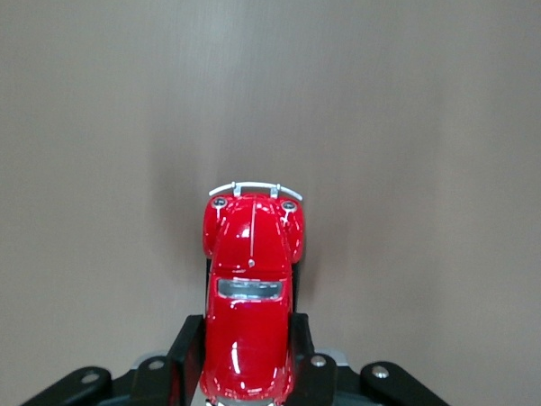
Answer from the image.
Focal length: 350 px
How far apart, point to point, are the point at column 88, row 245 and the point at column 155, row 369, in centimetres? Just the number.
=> 7.7
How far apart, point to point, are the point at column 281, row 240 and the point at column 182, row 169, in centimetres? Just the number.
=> 5.8
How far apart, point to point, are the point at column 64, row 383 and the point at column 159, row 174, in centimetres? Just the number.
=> 8.9
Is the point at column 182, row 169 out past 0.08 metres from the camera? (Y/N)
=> Y
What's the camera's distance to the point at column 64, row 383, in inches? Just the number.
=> 4.2
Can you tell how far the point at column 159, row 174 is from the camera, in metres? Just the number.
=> 0.161
